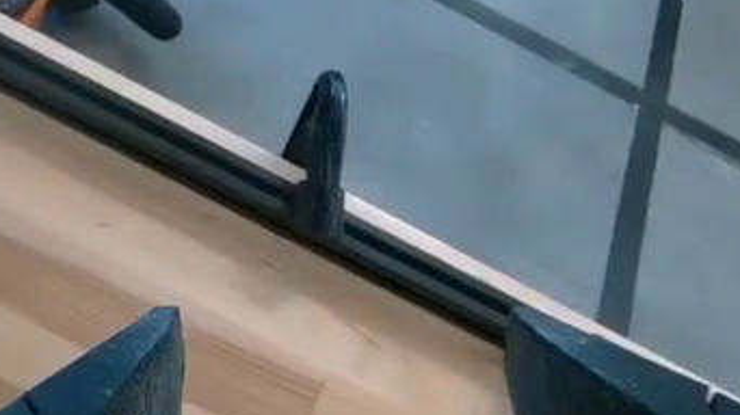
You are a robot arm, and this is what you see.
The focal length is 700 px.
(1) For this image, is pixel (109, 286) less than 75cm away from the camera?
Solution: Yes
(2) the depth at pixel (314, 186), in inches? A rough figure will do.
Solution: 14
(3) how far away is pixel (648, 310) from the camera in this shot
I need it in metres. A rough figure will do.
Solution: 1.62
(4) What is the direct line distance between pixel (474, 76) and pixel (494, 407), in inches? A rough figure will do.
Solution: 59
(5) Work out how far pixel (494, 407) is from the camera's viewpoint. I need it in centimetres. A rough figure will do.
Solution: 36
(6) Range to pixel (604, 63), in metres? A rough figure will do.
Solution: 1.99
